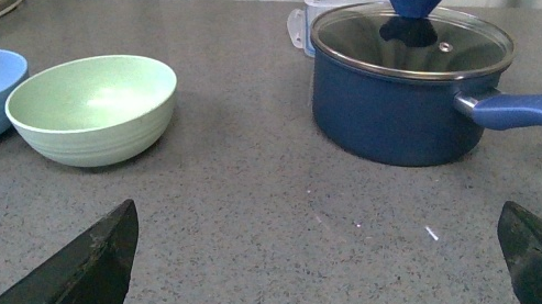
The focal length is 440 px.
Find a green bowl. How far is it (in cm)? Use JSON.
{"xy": [91, 111], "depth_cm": 42.2}
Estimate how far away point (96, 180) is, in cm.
35.3
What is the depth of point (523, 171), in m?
0.362
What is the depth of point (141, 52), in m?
0.581
